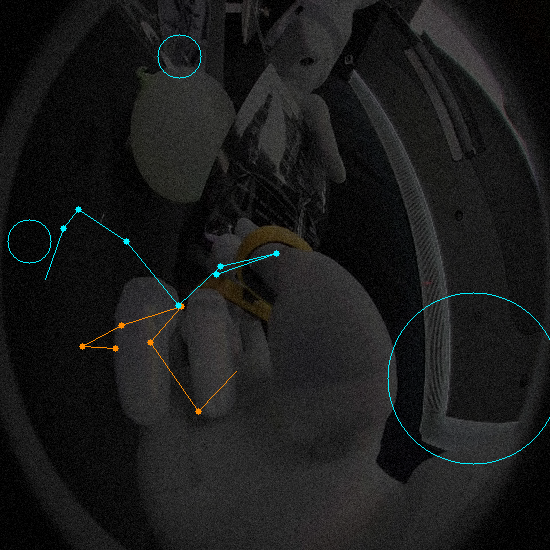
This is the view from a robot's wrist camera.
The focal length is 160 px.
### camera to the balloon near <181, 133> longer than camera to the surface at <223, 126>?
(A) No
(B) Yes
(A)

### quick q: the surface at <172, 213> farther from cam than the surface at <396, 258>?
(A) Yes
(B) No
(B)

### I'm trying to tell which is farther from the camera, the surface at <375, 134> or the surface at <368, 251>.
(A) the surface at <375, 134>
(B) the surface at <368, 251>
(A)

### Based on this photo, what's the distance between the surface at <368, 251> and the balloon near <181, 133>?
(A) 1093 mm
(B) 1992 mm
(A)

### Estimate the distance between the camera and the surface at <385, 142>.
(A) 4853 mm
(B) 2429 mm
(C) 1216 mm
(C)

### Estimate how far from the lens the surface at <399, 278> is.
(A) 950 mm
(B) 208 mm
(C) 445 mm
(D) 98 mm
(A)

